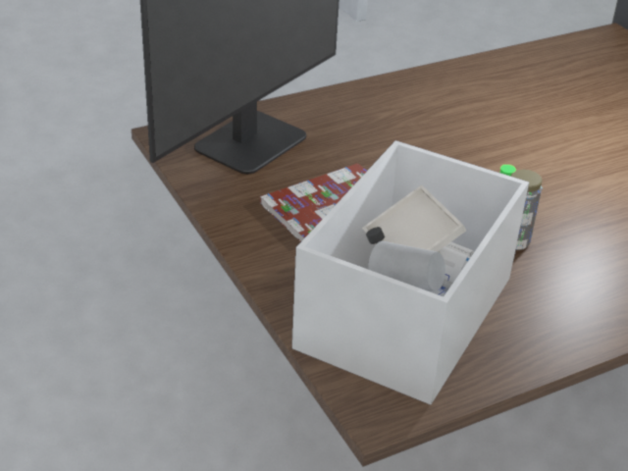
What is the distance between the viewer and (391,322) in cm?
163.7

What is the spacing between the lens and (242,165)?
221.7cm

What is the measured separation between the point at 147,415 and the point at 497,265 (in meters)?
1.22

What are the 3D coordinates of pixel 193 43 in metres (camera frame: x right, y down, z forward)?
(-0.233, -0.371, 1.999)

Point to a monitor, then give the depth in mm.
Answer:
(229, 73), 2130 mm

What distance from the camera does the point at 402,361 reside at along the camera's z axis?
1671 millimetres

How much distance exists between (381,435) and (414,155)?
544 millimetres

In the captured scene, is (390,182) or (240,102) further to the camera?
(240,102)

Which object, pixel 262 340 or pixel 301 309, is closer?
pixel 301 309

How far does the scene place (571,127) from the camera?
2.42 m

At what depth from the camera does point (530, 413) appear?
274.0 centimetres

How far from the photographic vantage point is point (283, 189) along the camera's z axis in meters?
2.14

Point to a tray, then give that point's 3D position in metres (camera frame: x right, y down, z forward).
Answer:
(418,222), at (0.180, -0.023, 1.783)

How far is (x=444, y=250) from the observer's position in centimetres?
175.5

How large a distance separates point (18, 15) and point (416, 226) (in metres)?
3.24

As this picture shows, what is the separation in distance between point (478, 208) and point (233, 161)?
1.929 ft

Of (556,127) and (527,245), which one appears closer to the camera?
(527,245)

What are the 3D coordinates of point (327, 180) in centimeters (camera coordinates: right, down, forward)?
(2.8, -11.7, 217.2)

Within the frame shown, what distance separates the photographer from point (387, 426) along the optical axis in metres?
1.65
